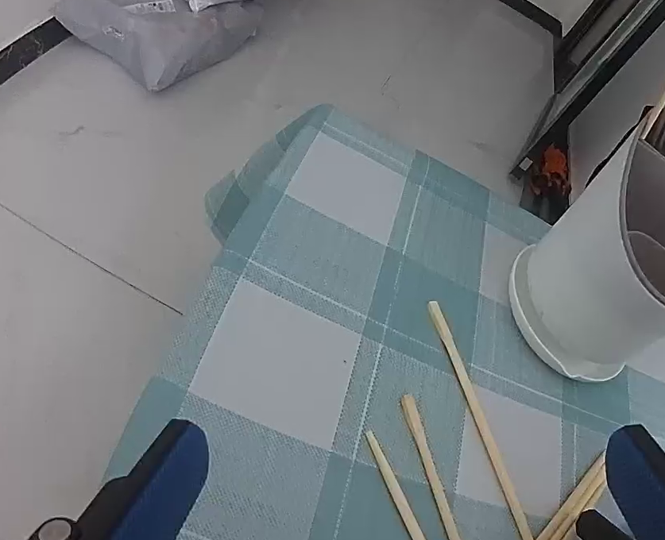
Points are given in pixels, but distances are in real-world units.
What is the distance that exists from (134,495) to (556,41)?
249.5 centimetres

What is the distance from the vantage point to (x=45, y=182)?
72.3 centimetres

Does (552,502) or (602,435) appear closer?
(552,502)

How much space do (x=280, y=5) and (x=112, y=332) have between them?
1.071 m

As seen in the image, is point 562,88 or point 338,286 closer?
point 338,286

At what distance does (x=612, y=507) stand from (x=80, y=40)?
4.040ft

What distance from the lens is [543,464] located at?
0.259 meters

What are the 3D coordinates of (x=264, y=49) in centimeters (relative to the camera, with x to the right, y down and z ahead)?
(-17.9, -54.2, 111.9)

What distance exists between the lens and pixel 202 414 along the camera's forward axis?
21.4 cm

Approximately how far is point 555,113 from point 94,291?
111.4cm

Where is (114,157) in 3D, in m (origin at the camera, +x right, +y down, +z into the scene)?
(-0.392, -0.200, 0.798)

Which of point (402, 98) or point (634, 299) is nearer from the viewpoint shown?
point (634, 299)

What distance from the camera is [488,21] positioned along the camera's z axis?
181.1 cm

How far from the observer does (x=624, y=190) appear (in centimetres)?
22.7

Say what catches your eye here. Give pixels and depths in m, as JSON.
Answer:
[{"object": "white divided utensil holder", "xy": [609, 261], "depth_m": 0.238}]

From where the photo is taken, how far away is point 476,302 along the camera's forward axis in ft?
1.035

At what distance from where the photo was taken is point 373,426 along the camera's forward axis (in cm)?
24.0

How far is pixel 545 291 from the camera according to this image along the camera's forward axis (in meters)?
0.288
